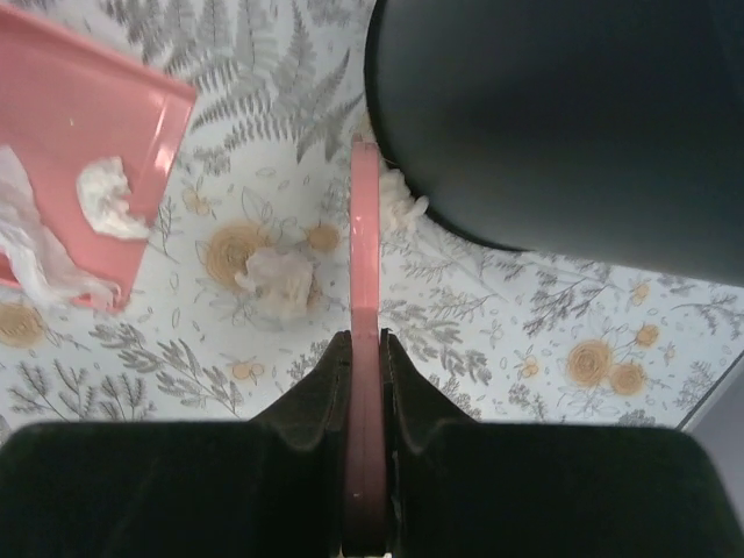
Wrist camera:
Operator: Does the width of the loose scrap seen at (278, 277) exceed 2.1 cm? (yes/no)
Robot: Yes
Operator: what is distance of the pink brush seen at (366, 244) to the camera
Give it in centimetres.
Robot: 14.7
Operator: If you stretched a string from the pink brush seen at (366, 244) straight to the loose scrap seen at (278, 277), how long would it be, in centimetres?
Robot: 16.9
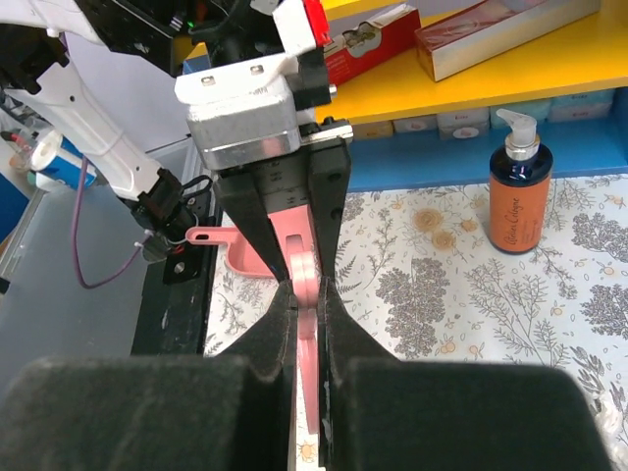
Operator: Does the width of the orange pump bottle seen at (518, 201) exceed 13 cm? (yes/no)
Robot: No
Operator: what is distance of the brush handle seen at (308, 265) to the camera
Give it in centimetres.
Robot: 13.9
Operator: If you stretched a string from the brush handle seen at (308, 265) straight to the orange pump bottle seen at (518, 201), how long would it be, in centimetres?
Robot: 31.7
